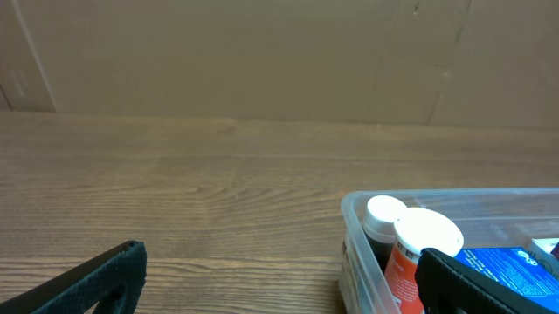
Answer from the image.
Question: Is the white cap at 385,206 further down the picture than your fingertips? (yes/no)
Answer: No.

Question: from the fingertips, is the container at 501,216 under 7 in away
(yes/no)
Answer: no

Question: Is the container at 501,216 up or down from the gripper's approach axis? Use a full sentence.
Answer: For pointing at the container at 501,216, the required vertical shift in gripper coordinates is down.

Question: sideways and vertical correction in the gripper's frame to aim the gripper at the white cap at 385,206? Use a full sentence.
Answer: The in-plane displacement from the gripper axis to the white cap at 385,206 amounts to 3.0 in right and 1.9 in down.

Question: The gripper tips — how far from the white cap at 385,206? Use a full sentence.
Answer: From the fingertips, the distance to the white cap at 385,206 comes to 5.3 in.

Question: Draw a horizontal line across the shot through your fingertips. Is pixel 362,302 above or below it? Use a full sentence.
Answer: In the shot, pixel 362,302 is below the fingertips.

